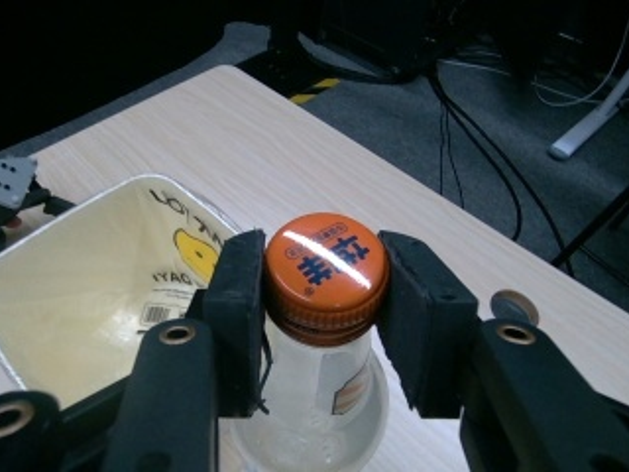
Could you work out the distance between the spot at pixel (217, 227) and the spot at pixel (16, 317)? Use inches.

approximately 5.9 inches

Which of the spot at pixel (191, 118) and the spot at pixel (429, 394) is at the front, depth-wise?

the spot at pixel (429, 394)

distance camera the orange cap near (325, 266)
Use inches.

approximately 3.5 inches

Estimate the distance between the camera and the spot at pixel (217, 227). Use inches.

approximately 12.3 inches

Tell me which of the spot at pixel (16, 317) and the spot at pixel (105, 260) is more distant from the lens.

the spot at pixel (105, 260)

